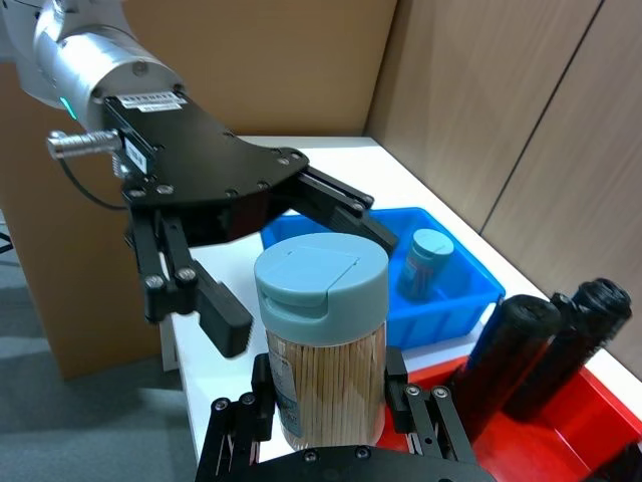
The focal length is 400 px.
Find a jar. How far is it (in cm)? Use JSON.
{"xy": [322, 281], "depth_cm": 12.2}
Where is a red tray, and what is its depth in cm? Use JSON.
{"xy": [583, 429], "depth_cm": 35.9}
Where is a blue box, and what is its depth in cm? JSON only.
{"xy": [464, 288], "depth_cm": 48.0}
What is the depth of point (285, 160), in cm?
19.4
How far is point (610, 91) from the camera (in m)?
0.47
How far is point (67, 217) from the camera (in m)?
0.74
